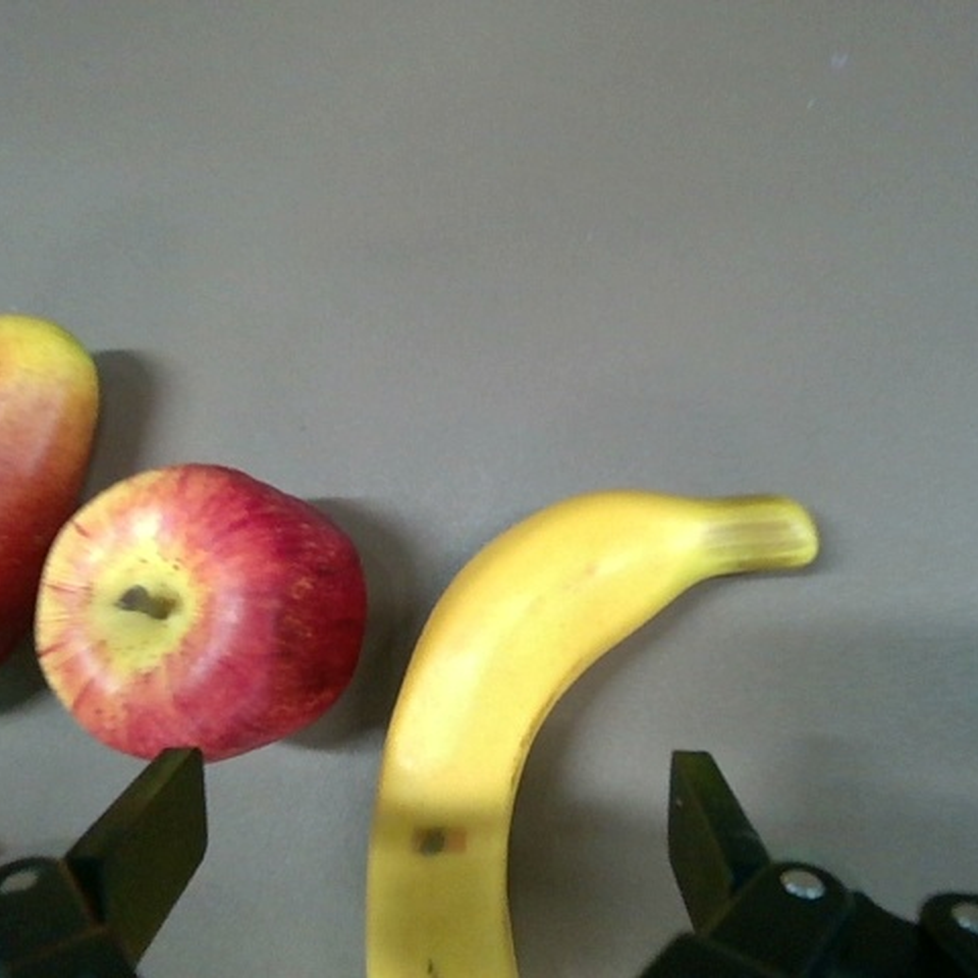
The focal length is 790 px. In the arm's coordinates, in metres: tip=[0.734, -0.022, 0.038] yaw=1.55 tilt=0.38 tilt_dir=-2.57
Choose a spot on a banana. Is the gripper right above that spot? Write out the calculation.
Banana: pixel (512, 703)
Going straight down, the gripper lands at: (448, 791)
Error right in the image ≈ 0.015 m
Error up in the image ≈ 0.018 m
Image right, in the arm's axes = (cos(yaw), sin(yaw)) = (cos(1.55), sin(1.55)) = (0.021, 1.000)
Image up, in the arm's axes = (-sin(yaw), cos(yaw)) = (-1.000, 0.021)
Move = error right * image right + error up * image up = 0.015 * (0.021, 1.000) + 0.018 * (-1.000, 0.021) = (-0.018, 0.015) m
Goal = tip + move = (0.734, -0.022) + (-0.018, 0.015) = (0.716, -0.007) m
Length of the move = sqrt((-0.018)^2 + 0.015^2) = 0.023 m
Lined up (within 0.02 m)? 0.023 >= 0.02, so no
